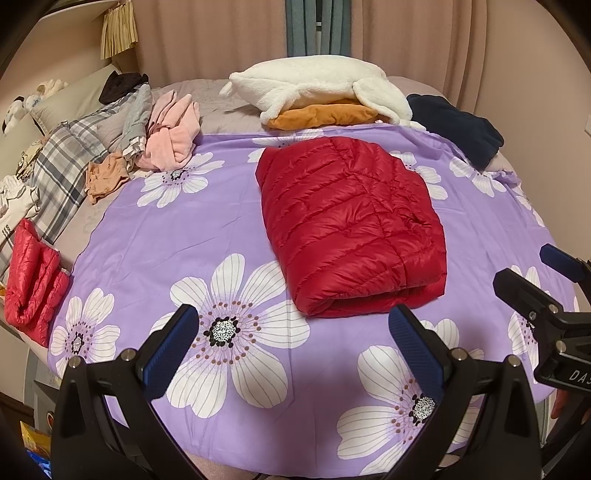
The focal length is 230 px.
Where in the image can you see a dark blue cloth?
[457,125]

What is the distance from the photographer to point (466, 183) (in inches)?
18.82

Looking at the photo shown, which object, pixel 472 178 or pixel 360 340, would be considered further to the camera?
pixel 472 178

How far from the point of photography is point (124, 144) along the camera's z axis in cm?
48.2

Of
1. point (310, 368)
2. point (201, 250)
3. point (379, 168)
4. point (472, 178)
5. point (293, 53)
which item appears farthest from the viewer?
point (293, 53)

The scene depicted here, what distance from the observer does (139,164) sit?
1.790 ft

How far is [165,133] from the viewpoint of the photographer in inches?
20.33

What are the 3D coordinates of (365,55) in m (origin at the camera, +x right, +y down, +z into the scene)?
(0.393, -1.043, 0.913)

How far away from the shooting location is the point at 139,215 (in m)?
0.436

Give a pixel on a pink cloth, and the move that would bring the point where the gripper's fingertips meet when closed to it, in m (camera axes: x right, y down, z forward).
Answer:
(173, 129), offset (-0.354, -0.355, 0.398)

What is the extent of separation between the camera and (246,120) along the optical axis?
597 millimetres

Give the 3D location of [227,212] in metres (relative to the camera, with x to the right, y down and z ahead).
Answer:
(-0.135, -0.054, 0.432)

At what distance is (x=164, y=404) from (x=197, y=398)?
0.176ft

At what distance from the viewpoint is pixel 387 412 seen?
199mm

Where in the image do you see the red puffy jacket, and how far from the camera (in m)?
[350,229], 0.246 m

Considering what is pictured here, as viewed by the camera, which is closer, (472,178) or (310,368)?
(310,368)

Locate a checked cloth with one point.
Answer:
[63,162]

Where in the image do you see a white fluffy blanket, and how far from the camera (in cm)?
(317, 86), 49.8 cm

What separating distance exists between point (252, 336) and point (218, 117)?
25.76 inches

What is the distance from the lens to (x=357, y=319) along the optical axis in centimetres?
28.5

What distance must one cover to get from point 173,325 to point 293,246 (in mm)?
190

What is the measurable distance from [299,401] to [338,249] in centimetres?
18.7

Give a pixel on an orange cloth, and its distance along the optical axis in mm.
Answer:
[324,115], 527 mm
